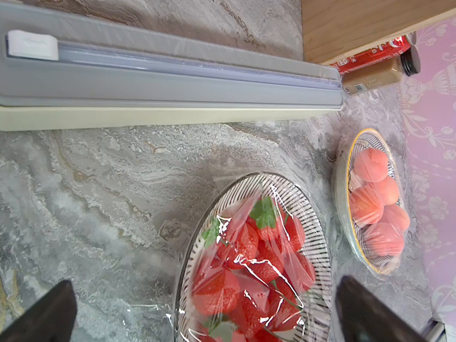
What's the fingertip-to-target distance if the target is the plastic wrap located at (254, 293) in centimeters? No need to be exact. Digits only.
15
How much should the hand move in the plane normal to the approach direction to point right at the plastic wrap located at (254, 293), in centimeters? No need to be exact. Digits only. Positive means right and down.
4, 12
